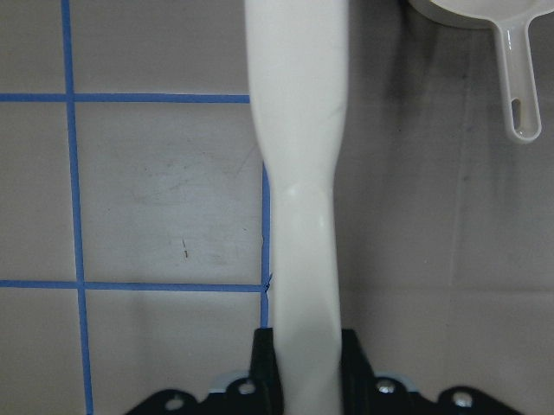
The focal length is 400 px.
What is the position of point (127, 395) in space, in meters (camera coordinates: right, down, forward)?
(-0.209, 0.257, 0.553)

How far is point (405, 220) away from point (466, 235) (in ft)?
0.261

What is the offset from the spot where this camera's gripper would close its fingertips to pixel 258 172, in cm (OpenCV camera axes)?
(-3.9, -10.4, 34.1)

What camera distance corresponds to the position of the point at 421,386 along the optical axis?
1.776 feet

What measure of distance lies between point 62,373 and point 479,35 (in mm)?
690

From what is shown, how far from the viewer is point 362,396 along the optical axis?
4.65 inches

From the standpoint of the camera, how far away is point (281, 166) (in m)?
0.149

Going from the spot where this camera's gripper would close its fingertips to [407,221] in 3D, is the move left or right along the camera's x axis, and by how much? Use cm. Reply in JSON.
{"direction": "right", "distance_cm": 14.9}

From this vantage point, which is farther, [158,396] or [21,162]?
[21,162]

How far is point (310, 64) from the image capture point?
14.6 centimetres

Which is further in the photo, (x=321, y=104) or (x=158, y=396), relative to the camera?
(x=321, y=104)

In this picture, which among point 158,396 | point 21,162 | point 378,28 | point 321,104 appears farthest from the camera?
point 21,162

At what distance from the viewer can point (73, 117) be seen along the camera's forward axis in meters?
0.495

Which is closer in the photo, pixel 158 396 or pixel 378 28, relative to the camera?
pixel 158 396

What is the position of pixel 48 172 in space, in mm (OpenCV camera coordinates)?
(-292, -47, 506)

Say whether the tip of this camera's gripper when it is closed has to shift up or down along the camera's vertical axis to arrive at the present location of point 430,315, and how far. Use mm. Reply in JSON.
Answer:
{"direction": "down", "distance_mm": 81}

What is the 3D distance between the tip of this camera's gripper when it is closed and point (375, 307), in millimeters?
389

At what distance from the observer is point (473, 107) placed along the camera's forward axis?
1.593ft

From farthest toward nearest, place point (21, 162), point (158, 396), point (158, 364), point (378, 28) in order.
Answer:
point (158, 364) > point (21, 162) > point (378, 28) > point (158, 396)

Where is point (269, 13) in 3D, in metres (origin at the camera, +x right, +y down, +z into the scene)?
(-0.004, -0.073, 0.148)

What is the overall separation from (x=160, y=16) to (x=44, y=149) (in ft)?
0.715

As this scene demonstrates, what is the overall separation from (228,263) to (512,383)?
1.365ft

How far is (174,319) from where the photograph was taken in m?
0.534

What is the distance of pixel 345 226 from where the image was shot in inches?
20.08

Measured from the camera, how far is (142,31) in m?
0.478

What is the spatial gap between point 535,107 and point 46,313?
631mm

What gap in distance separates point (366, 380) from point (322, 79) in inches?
4.04
